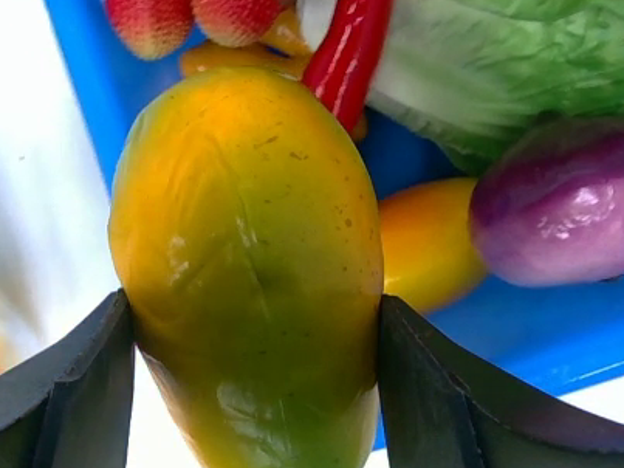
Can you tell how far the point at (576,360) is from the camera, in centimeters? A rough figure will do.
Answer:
20 centimeters
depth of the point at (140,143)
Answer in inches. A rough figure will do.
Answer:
5 inches
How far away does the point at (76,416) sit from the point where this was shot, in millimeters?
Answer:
86 millimeters
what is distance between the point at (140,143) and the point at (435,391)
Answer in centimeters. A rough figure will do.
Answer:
7 centimeters
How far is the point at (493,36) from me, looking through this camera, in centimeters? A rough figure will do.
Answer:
24 centimeters
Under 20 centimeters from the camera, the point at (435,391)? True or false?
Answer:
true
